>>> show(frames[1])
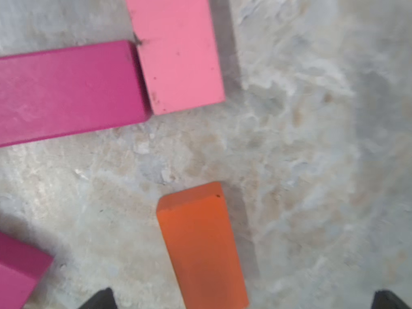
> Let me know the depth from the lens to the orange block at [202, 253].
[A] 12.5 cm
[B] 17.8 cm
[A]
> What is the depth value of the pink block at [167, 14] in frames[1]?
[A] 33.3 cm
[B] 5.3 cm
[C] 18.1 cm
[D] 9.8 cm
[D]
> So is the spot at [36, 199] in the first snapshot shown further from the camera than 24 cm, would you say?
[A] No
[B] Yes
[A]
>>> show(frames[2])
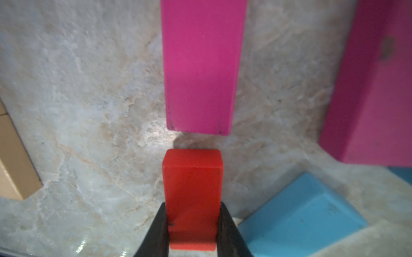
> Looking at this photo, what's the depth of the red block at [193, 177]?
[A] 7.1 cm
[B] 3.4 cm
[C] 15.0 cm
[A]
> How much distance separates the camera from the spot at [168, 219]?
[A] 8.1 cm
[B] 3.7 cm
[A]
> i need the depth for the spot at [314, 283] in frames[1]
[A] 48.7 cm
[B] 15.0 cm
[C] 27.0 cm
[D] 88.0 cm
[B]
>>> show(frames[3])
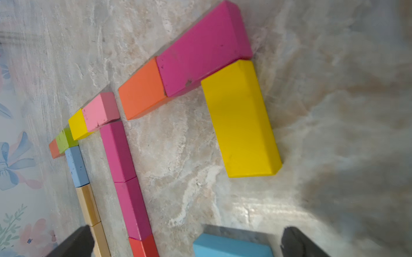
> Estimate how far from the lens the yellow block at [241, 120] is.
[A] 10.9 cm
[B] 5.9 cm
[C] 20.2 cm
[A]
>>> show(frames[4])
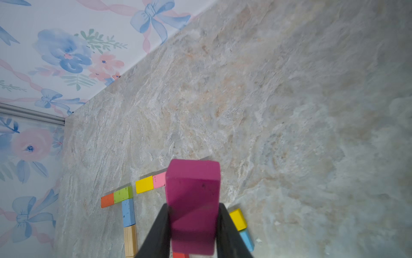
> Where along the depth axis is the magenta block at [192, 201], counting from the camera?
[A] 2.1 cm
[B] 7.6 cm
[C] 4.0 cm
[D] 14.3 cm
[B]
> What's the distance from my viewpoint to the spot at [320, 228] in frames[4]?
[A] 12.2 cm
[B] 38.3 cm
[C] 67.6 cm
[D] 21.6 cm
[D]
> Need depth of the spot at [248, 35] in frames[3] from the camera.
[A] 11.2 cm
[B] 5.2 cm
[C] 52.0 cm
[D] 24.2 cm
[A]
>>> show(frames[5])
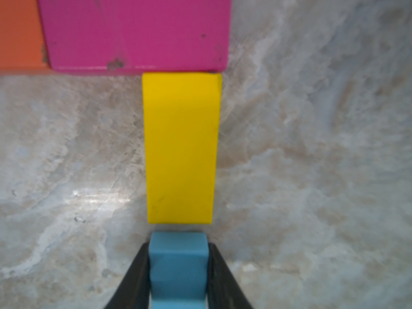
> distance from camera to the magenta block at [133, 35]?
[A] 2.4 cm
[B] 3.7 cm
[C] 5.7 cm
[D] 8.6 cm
[C]
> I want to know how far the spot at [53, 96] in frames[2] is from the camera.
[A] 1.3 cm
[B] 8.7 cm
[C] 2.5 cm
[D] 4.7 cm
[B]
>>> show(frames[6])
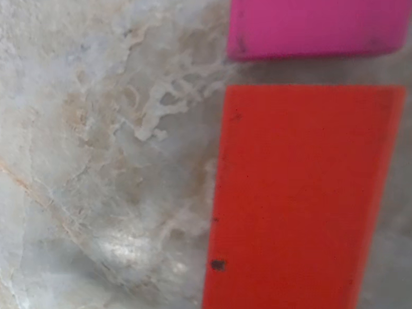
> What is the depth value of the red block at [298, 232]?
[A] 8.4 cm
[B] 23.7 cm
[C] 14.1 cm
[A]
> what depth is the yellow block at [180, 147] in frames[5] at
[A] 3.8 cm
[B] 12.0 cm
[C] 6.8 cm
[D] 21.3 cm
[C]
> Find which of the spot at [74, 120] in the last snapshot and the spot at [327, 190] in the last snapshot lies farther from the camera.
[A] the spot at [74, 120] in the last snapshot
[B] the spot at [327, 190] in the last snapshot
[A]
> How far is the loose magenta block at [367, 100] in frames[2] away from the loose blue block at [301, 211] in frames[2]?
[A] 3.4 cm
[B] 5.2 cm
[B]
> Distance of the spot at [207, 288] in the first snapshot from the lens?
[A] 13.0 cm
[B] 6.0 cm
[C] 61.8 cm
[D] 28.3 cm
[A]
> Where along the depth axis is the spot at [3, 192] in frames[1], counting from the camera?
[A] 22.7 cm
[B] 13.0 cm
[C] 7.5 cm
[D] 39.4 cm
[B]
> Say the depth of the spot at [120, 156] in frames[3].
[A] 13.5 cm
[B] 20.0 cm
[B]
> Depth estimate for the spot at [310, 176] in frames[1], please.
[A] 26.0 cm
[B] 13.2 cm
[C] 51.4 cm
[B]
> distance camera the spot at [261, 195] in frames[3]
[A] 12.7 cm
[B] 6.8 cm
[A]
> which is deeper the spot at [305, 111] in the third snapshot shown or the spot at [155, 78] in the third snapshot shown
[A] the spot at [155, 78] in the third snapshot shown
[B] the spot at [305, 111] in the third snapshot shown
[A]
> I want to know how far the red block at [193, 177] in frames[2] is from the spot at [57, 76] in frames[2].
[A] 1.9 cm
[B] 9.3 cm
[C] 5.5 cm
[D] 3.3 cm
[B]
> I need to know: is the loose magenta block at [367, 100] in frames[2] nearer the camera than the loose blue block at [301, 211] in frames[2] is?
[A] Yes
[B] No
[A]
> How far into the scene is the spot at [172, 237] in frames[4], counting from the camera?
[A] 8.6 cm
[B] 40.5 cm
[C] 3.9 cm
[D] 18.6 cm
[A]
